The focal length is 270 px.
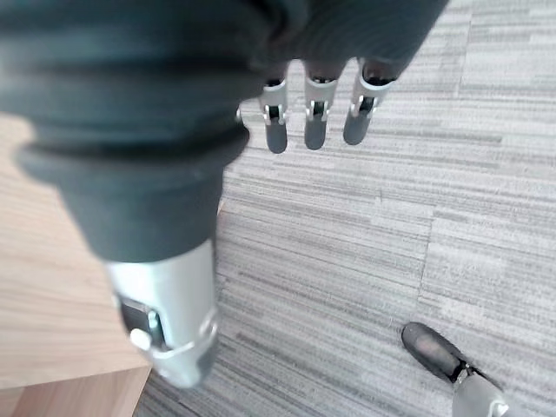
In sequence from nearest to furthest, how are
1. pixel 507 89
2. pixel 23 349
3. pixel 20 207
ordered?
pixel 20 207 < pixel 23 349 < pixel 507 89

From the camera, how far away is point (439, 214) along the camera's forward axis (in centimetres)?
59.4

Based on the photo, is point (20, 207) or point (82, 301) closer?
point (20, 207)

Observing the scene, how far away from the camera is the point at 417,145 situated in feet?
2.182

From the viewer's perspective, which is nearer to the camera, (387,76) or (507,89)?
(387,76)

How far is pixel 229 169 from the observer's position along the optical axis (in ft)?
2.787

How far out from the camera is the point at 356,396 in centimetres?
53.7

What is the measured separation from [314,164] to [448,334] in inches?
18.96

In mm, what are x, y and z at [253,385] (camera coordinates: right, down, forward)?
(-26, 362, 609)

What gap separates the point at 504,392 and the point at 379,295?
0.806 ft

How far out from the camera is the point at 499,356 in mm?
482

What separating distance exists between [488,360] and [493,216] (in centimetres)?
27.6

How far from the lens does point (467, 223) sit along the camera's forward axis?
1.871 feet

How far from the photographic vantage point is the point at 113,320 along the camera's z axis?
0.495 meters

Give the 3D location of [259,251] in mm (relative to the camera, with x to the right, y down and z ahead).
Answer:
(-14, 77, 709)

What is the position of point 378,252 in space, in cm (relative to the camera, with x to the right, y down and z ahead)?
(25.1, 6.8, 60.7)

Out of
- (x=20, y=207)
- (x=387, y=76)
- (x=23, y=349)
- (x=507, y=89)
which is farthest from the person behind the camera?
(x=507, y=89)

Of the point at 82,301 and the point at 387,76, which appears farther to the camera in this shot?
the point at 82,301

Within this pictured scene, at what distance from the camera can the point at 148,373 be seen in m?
0.733

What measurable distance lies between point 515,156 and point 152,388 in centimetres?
99.6

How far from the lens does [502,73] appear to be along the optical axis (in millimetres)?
654

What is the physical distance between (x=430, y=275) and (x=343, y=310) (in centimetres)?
18.8

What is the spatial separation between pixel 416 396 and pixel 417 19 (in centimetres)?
62.1
